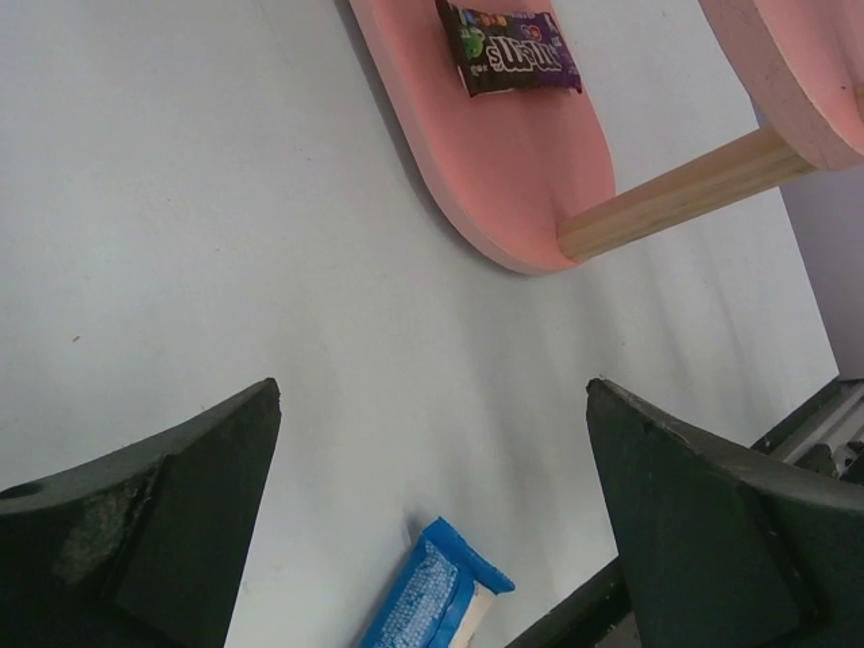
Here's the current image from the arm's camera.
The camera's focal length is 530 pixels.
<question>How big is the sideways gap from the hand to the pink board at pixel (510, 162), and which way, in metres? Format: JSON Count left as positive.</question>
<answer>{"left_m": -0.050}</answer>
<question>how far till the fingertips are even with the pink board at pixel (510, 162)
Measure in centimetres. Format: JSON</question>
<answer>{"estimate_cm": 21.1}</answer>
